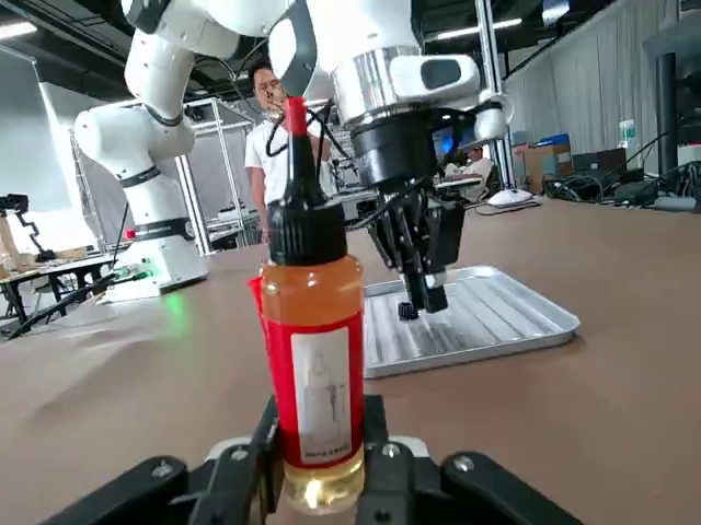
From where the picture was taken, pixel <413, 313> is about 44.8 cm away.
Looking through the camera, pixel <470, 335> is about 37.5 cm away.
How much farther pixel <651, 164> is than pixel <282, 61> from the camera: 79.5 cm.
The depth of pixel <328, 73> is 34.4 cm.
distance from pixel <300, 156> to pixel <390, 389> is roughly 23.9 cm
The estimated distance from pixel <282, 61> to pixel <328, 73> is 6.4 cm.
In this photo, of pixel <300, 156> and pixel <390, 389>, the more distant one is pixel <390, 389>.
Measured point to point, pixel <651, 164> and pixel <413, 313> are 111.1 cm apart.
